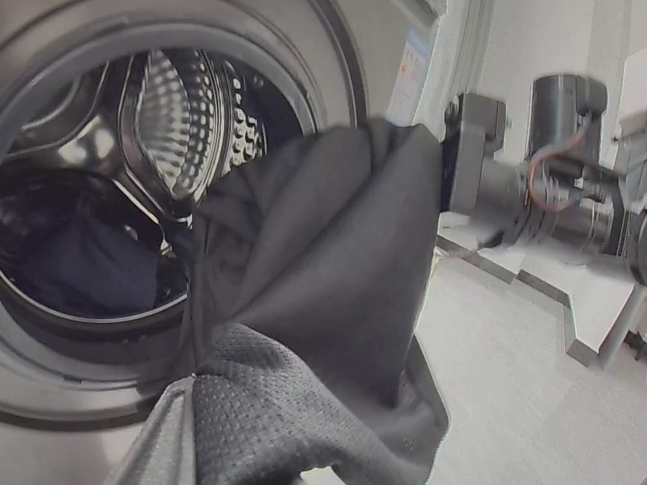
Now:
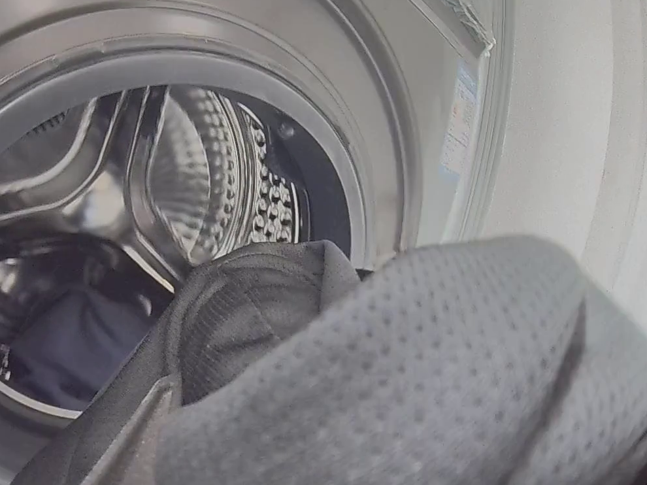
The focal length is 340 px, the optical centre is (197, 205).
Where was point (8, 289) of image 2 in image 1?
[9, 223]
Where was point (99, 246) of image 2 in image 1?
[90, 181]
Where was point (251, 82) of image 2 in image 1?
[234, 47]
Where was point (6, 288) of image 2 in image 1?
[7, 221]
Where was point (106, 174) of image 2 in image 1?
[99, 118]
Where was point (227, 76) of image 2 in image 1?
[216, 42]
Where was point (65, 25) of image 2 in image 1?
[98, 3]
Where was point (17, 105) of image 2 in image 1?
[65, 63]
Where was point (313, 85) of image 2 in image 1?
[280, 48]
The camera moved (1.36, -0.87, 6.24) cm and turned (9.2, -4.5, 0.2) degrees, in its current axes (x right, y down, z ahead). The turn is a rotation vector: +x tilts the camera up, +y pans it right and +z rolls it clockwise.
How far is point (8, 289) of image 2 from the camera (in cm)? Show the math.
In image 1: (9, 223)
Lens distortion: too large to triangulate
Estimated depth ~ 41.5 cm
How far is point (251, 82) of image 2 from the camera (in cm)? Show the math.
In image 1: (234, 47)
Lens distortion: too large to triangulate
Estimated depth ~ 16.7 cm
